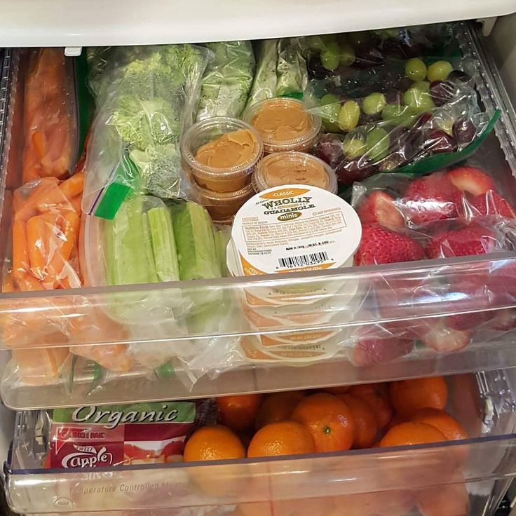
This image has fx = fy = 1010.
Q1. how about the bagged grape @ (404, 130), is it farther than 200 centimetres from the camera
A1. No

Q2. Estimate the camera's range to the stacked snack cup @ (297, 250).
A2. 77.1 centimetres

Q3. In this picture, how far from the camera is the spot at pixel (429, 230)?
A3. 82.2 centimetres

Q4. distance camera the clear plastic snack cup @ (293, 172)
A4. 84.9 centimetres

